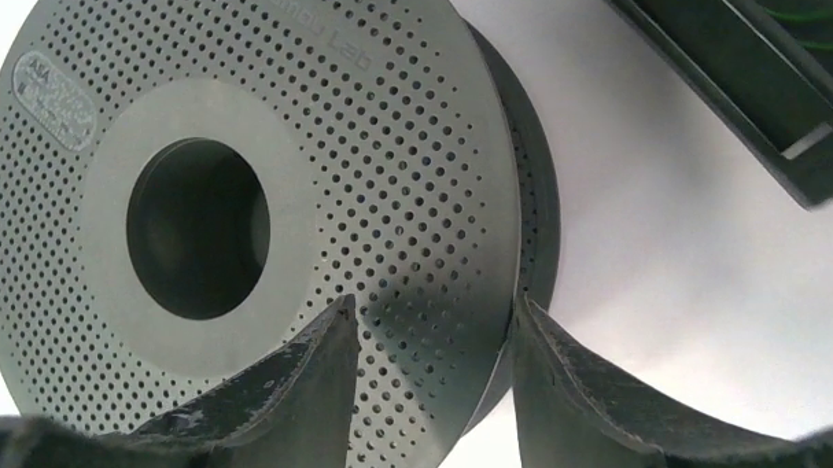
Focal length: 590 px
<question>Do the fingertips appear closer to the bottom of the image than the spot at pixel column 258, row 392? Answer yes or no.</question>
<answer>no</answer>
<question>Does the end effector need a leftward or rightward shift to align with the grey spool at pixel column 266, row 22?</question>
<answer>left</answer>
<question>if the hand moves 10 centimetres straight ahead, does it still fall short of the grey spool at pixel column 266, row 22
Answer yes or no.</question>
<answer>no</answer>
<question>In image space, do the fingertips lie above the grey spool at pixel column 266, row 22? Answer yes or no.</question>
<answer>no</answer>
